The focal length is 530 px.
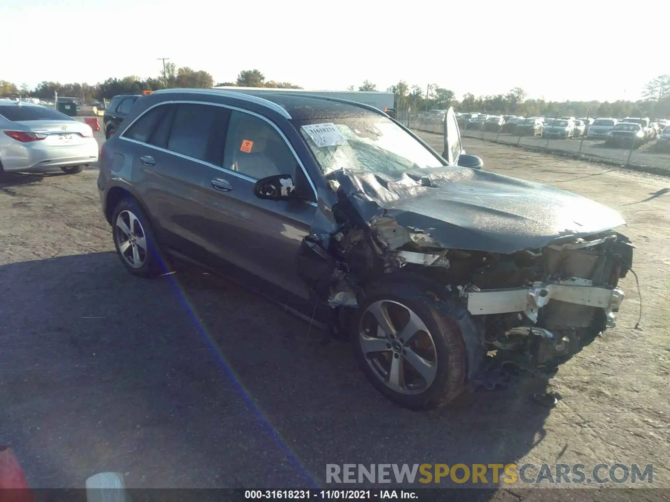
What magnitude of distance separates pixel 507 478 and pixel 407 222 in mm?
1484

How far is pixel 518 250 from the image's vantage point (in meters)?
2.79

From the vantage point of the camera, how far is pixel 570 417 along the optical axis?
3291 mm

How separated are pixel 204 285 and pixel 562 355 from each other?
3418 millimetres

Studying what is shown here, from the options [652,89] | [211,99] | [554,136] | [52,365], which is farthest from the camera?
[652,89]

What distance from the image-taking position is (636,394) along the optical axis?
3.55 metres

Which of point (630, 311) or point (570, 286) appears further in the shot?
point (630, 311)

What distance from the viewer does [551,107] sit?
77.0 metres

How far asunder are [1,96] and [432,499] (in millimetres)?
61520

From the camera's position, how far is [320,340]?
4.19m

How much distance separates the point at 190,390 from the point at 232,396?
295 millimetres

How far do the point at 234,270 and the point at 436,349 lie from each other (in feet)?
6.41

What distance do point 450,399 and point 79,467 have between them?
2062 millimetres

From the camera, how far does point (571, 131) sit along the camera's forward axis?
118 feet

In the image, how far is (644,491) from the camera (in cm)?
270

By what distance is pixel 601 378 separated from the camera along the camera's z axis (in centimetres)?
373

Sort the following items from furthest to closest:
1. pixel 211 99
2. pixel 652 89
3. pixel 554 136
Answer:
1. pixel 652 89
2. pixel 554 136
3. pixel 211 99

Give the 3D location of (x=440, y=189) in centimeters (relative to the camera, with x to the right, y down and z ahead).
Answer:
(76, -44, 380)

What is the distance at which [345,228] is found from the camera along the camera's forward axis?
337 centimetres

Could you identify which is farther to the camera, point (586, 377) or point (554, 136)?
point (554, 136)

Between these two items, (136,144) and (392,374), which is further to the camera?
(136,144)

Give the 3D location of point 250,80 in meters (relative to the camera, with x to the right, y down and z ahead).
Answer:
(-7.34, -14.73, 45.59)

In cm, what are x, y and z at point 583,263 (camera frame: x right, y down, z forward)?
(150, 8, 319)
